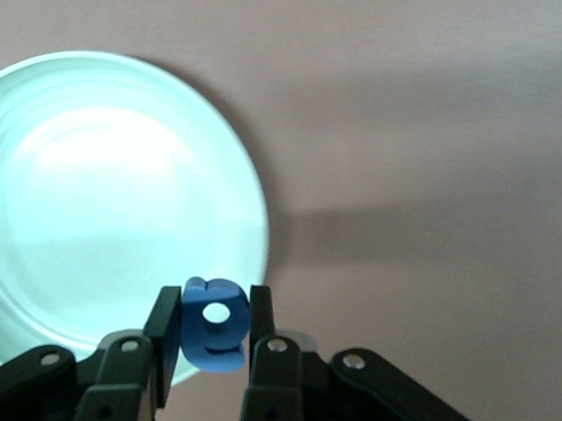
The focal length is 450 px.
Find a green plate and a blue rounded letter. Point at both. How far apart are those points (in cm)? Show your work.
Green plate: at (90, 211), depth ≈ 26.5 cm
Blue rounded letter: at (216, 325), depth ≈ 15.1 cm
Gap across the image ≈ 8.6 cm
Depth gap = 26.5 − 15.1 = 11.4 cm
Straight-line distance = √(gap across the image² + depth gap²) = √(8.6² + 11.4²) = 14.3 cm
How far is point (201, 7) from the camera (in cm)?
25.0
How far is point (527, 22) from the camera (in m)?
0.240
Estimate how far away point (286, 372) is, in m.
0.106
